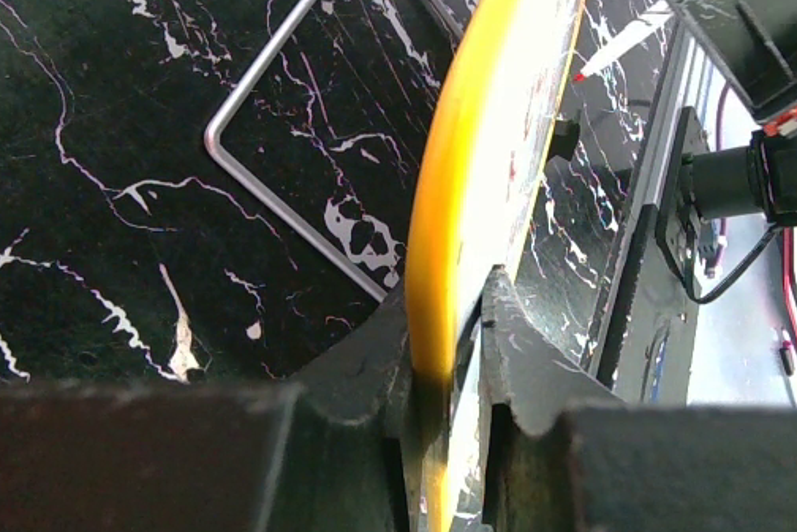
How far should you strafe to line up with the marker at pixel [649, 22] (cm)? right: 9.3
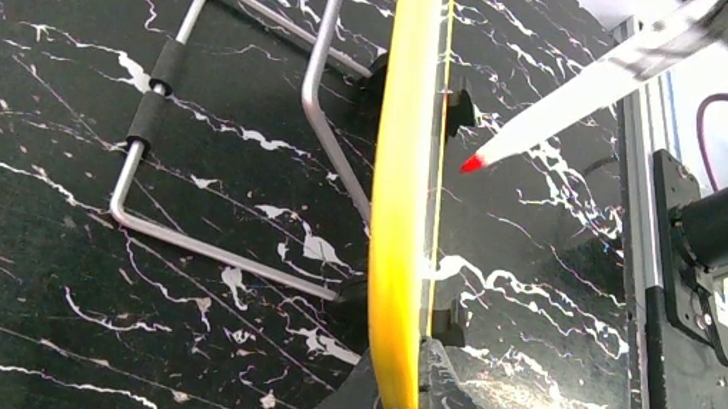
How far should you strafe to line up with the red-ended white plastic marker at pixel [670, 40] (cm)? right: 5.3
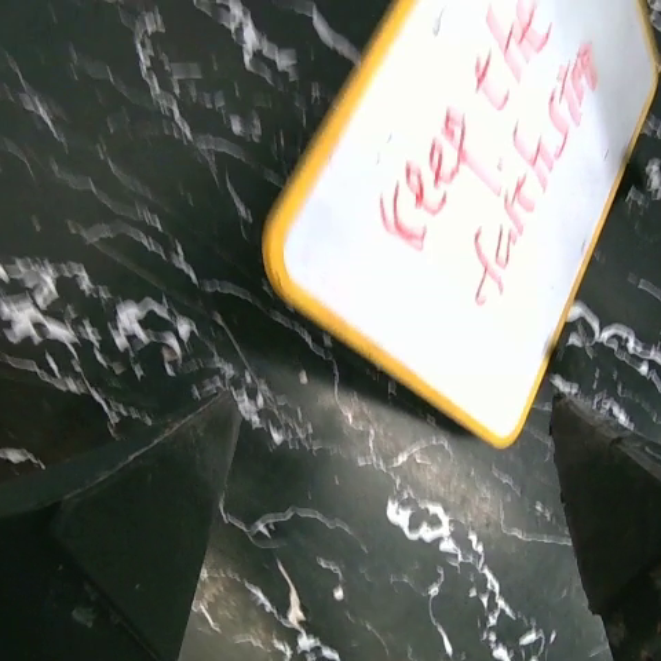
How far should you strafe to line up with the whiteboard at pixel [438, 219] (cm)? right: 2.0
